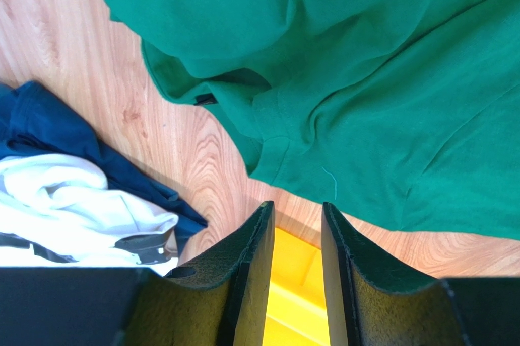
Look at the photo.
Please find the distance between the cloth @ (31, 126) and the gripper's fingertips. [m] Round it. Just the number.
Answer: 0.30
What's the distance between the gripper's fingertips and the green t-shirt @ (414, 106) (m)? Round it. Just the number.
Answer: 0.09
